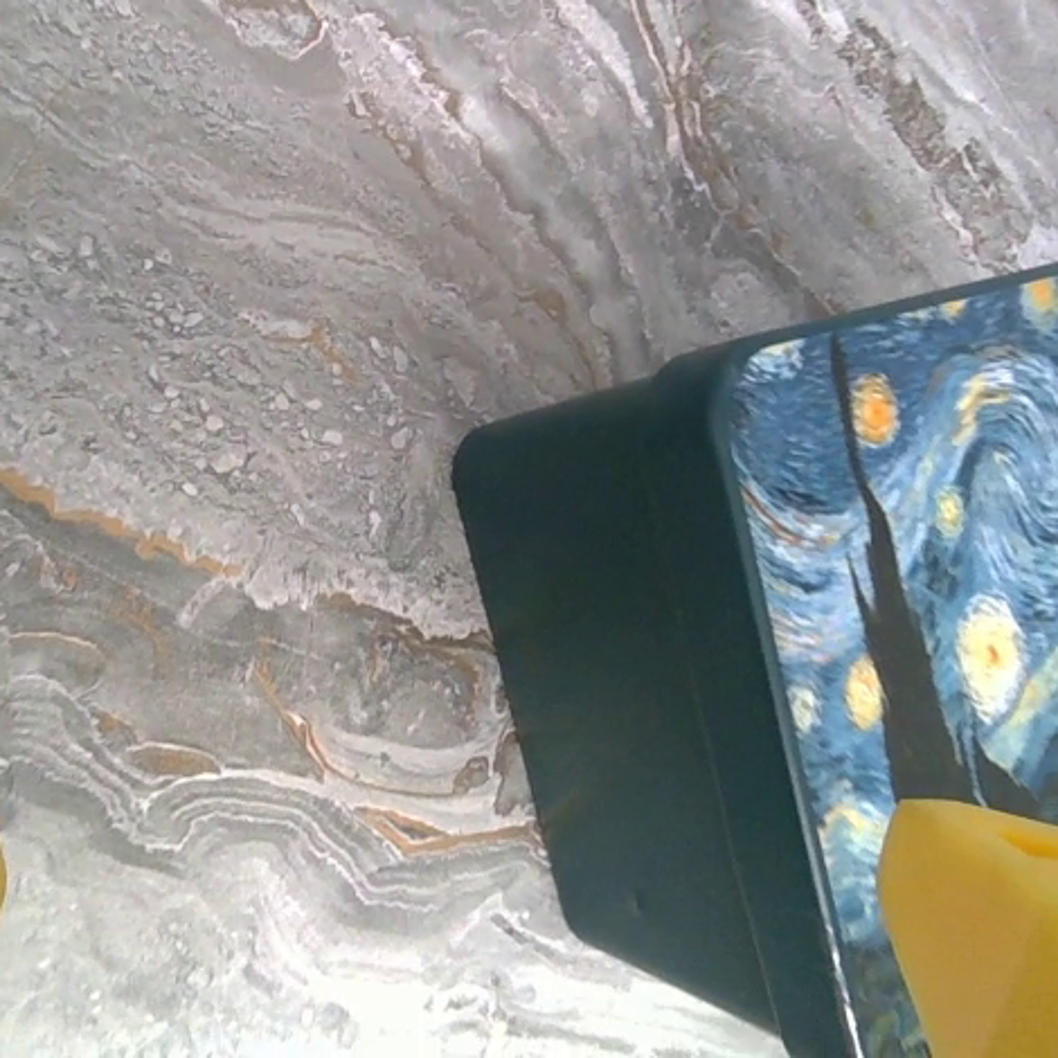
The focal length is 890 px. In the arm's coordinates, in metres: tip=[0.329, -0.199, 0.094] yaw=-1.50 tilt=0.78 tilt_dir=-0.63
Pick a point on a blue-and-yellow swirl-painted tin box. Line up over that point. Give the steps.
Blue-and-yellow swirl-painted tin box: pixel (807, 575)
Where the gripper would land: (199, 757)
Error right in the picture ≈ 0.070 m
Error up in the picture ≈ 0.031 m
Picture right, in the arm's axes = (cos(yaw), sin(yaw)) = (cos(-1.50), sin(-1.50)) = (0.071, -0.997)
Picture up, in the arm's axes = (-sin(yaw), cos(yaw)) = (0.997, 0.071)
Move = error right × picture right + error up × picture up = 0.070 × (0.071, -0.997) + 0.031 × (0.997, 0.071) = (0.036, -0.068) m
Goal = tip + move = (0.329, -0.199) + (0.036, -0.068) = (0.365, -0.267) m
Distance to move = √(0.036² + (-0.068)²) = 0.077 m
Lined up before moving (within 0.02 m)? 0.077 ≥ 0.02, so no
